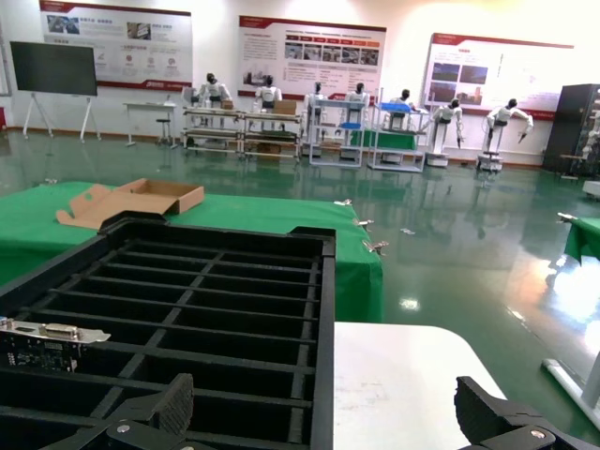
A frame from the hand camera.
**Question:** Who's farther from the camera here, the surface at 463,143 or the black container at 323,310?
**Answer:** the surface at 463,143

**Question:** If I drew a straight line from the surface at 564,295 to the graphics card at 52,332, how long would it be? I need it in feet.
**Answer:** 10.0 ft

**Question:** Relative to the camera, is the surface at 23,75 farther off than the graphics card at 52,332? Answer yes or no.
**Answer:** yes

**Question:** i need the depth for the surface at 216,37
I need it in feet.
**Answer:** 19.6 ft

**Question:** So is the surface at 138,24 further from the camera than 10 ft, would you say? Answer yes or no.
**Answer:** yes

